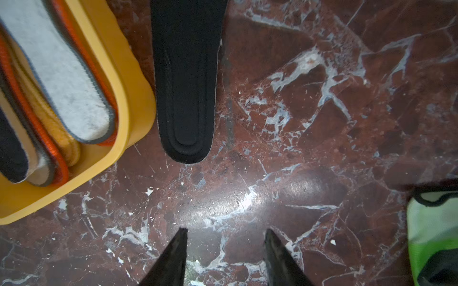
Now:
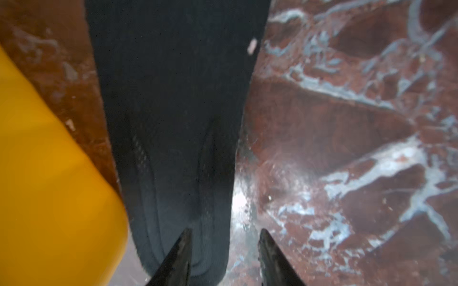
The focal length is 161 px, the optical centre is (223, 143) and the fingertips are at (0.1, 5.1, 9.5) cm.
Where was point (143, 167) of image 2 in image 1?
[168, 69]
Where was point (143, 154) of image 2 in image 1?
[169, 60]
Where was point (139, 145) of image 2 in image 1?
[167, 55]
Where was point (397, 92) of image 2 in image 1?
[300, 21]
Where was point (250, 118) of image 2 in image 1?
[227, 39]
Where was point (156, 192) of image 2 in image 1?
[173, 86]
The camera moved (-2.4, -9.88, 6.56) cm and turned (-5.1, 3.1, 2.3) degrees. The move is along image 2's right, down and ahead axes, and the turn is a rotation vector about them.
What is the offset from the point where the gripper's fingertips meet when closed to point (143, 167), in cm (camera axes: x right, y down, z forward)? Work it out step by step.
Match in image 1: (168, 69)
Lens distortion: small, but non-square pixels can throw off triangulation
Estimated depth ≈ 9.6 cm
Right of the camera = (x − centre x) × depth ÷ focal length = (143 − 223) × 9.6 ÷ 161 = -4.8 cm
Down from the camera = (y − centre y) × depth ÷ focal length = (167 − 143) × 9.6 ÷ 161 = 1.4 cm
From the fingertips = (right, down, depth) − fingertips = (-4.8, 1.4, 9.6) − (0.1, 5.1, 9.5) = (-4.9, -3.7, 0.1) cm
Between the fingers? no
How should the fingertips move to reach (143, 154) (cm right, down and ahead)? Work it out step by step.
Match in image 1: (169, 60)
Lens distortion: small, but non-square pixels can throw off triangulation
Estimated depth ≈ 9.3 cm
Right of the camera = (x − centre x) × depth ÷ focal length = (143 − 223) × 9.3 ÷ 161 = -4.6 cm
Down from the camera = (y − centre y) × depth ÷ focal length = (154 − 143) × 9.3 ÷ 161 = 0.6 cm
From the fingertips = (right, down, depth) − fingertips = (-4.6, 0.6, 9.3) − (0.1, 5.1, 9.5) = (-4.7, -4.5, -0.2) cm
Between the fingers? no
